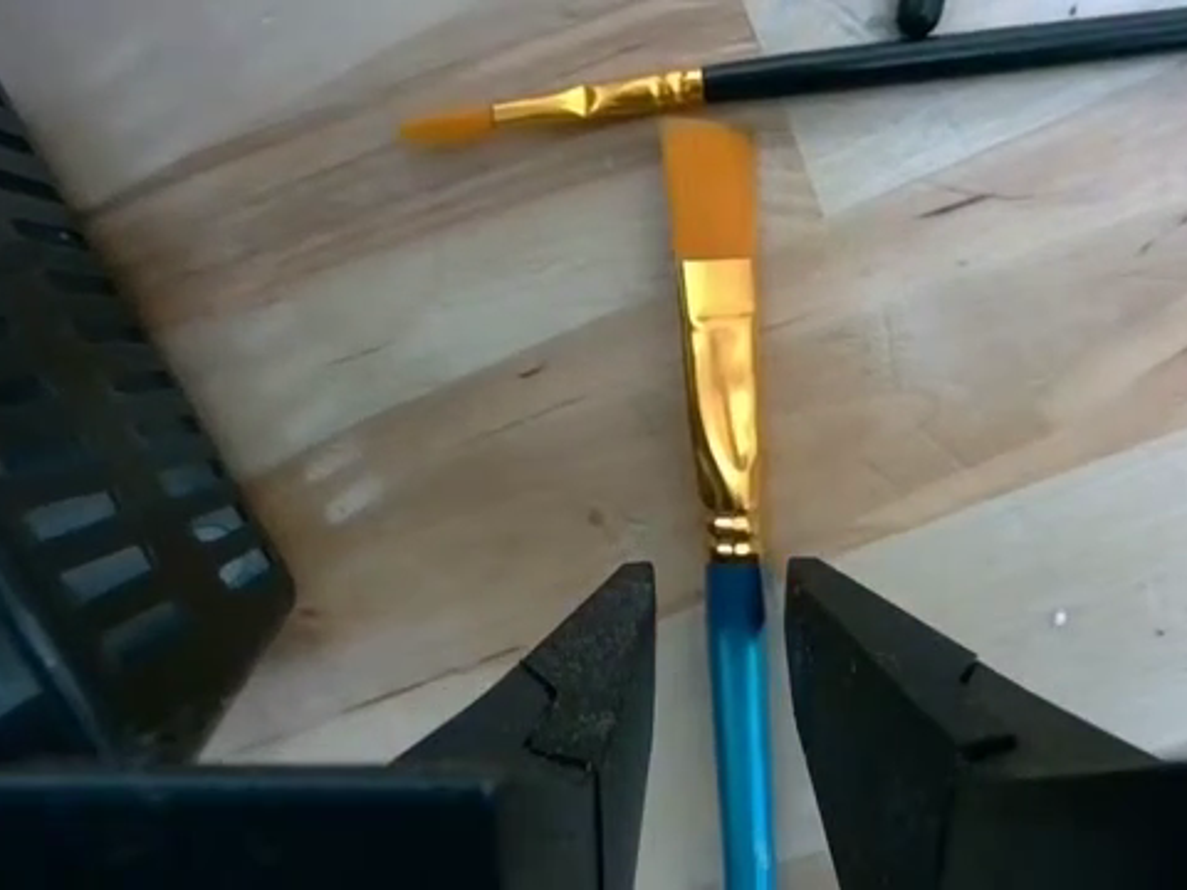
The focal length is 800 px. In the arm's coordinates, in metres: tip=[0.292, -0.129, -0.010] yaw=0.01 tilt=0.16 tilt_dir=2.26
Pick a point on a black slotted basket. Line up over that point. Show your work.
Black slotted basket: at (21, 423)
Spot straight below the gripper: (719, 591)
Error right in the image ≈ -0.071 m
Error up in the image ≈ 0.029 m
Image right, in the arm's axes = (cos(yaw), sin(yaw)) = (cos(0.01), sin(0.01)) = (1.000, 0.010)
Image up, in the arm's axes = (-sin(yaw), cos(yaw)) = (-0.010, 1.000)
Move = error right · image right + error up · image up = -0.071 · (1.000, 0.010) + 0.029 · (-0.010, 1.000) = (-0.071, 0.028) m
Target = tip + move = (0.292, -0.129) + (-0.071, 0.028) = (0.221, -0.101) m
Length of the move = √((-0.071)² + 0.028²) = 0.076 m
Lined up before the move (within 0.02 m)? 0.076 ≥ 0.02, so no
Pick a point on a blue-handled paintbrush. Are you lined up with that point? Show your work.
Blue-handled paintbrush: at (713, 394)
Spot straight below the gripper: (719, 591)
Error right in the image ≈ -0.002 m
Error up in the image ≈ 0.028 m
Image right, in the arm's axes = (cos(yaw), sin(yaw)) = (cos(0.01), sin(0.01)) = (1.000, 0.010)
Image up, in the arm's axes = (-sin(yaw), cos(yaw)) = (-0.010, 1.000)
Move = error right · image right + error up · image up = -0.002 · (1.000, 0.010) + 0.028 · (-0.010, 1.000) = (-0.002, 0.028) m
Target = tip + move = (0.292, -0.129) + (-0.002, 0.028) = (0.290, -0.101) m
Length of the move = √((-0.002)² + 0.028²) = 0.028 m
Lined up (within 0.02 m)? 0.028 ≥ 0.02, so no
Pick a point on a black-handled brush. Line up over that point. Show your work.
Black-handled brush: at (884, 58)
Spot straight below the gripper: (719, 591)
Error right in the image ≈ 0.018 m
Error up in the image ≈ 0.068 m
Image right, in the arm's axes = (cos(yaw), sin(yaw)) = (cos(0.01), sin(0.01)) = (1.000, 0.010)
Image up, in the arm's axes = (-sin(yaw), cos(yaw)) = (-0.010, 1.000)
Move = error right · image right + error up · image up = 0.018 · (1.000, 0.010) + 0.068 · (-0.010, 1.000) = (0.017, 0.068) m
Target = tip + move = (0.292, -0.129) + (0.017, 0.068) = (0.309, -0.061) m
Length of the move = √(0.017² + 0.068²) = 0.070 m
Lined up before the move (within 0.02 m)? 0.070 ≥ 0.02, so no
